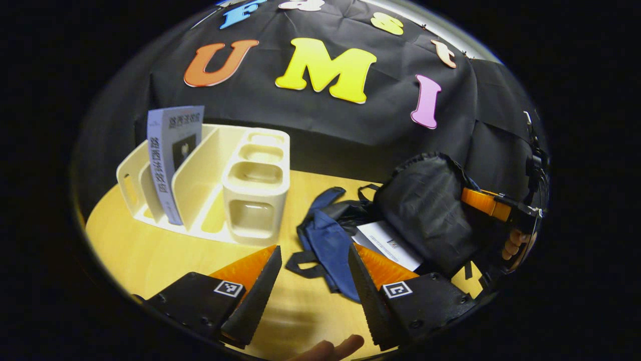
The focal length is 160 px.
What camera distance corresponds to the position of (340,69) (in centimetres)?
42.6

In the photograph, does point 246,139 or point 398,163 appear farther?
point 398,163

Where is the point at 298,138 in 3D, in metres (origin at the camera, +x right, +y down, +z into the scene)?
(-0.074, -0.174, 0.523)

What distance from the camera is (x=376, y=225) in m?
0.336

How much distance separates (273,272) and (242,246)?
188 mm

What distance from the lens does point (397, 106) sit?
0.483 meters

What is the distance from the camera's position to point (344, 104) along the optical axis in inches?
19.52

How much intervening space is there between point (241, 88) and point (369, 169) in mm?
616

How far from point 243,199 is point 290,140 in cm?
38.0

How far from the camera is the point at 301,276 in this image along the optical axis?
9.25 inches

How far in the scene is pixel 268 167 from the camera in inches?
9.71

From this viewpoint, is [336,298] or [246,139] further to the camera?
[246,139]

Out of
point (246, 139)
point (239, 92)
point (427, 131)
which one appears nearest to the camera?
point (246, 139)

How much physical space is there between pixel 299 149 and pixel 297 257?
40.9cm

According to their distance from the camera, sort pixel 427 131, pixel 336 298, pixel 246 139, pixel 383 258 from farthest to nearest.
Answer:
1. pixel 427 131
2. pixel 246 139
3. pixel 336 298
4. pixel 383 258

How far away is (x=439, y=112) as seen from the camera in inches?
18.01

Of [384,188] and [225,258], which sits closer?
[225,258]

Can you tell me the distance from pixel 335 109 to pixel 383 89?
0.220 meters

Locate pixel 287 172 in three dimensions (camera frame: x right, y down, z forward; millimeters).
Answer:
(-51, -18, 243)

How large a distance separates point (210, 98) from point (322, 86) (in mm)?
419

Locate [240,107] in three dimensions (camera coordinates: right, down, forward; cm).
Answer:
(-27.8, -29.7, 44.4)

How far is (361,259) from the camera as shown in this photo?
4.12 inches

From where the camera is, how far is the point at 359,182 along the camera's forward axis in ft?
2.116
